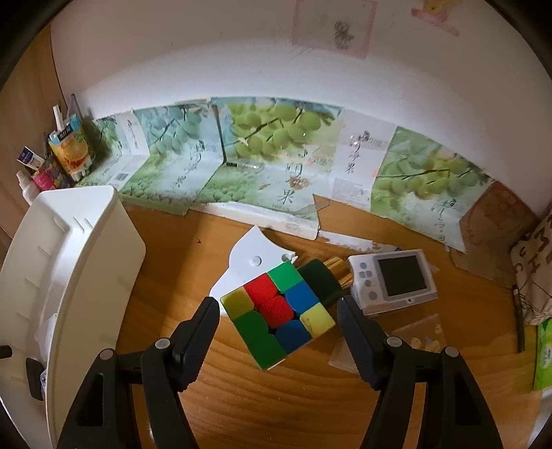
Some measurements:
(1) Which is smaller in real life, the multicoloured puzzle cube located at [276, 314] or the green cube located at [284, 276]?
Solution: The green cube.
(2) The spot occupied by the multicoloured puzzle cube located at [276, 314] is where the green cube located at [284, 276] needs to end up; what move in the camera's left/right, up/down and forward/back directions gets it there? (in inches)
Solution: 0.2 inches left, 0.8 inches down, 0.6 inches back.
